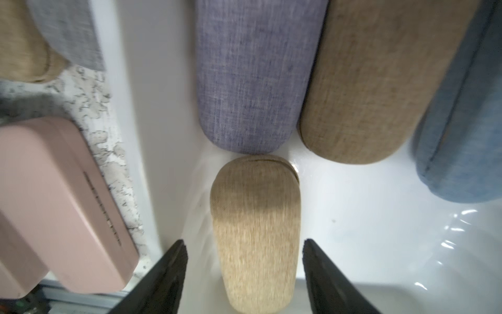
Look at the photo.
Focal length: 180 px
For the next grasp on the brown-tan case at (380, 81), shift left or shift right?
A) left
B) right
B)
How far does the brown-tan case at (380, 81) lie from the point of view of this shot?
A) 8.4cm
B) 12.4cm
A)
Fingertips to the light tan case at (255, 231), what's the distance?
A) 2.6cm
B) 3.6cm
A)
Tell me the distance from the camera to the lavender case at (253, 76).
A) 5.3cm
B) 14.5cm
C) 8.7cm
C)
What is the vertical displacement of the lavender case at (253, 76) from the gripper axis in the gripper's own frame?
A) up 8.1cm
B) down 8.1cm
A)
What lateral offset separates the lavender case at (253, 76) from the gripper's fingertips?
Right 0.3cm.
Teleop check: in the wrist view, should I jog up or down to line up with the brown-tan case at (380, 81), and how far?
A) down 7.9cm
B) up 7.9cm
B)
